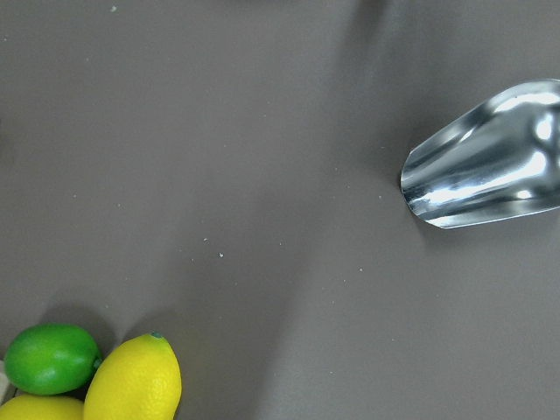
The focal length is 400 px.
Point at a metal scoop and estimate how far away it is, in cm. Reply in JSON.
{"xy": [488, 168], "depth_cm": 31.7}
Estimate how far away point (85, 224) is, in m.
0.355
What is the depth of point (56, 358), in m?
0.301
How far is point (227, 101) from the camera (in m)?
0.356
